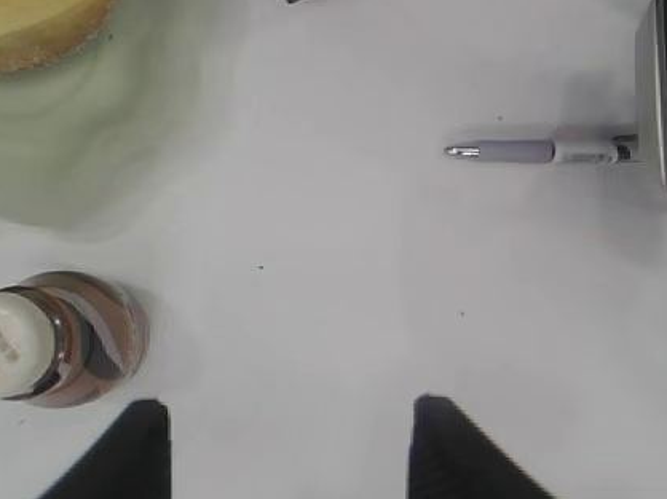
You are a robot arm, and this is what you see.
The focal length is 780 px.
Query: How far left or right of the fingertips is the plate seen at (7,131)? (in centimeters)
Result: Looks like 14.1 cm left.
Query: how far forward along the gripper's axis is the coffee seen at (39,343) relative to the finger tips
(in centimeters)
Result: It's 11.7 cm.
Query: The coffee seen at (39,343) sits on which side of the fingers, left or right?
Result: Confirmed: left.
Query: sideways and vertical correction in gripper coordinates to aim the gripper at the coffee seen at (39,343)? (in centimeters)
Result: Go 7.7 cm left and 4.3 cm down.
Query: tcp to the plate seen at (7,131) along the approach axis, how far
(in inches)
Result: The plate seen at (7,131): 11.6 in.
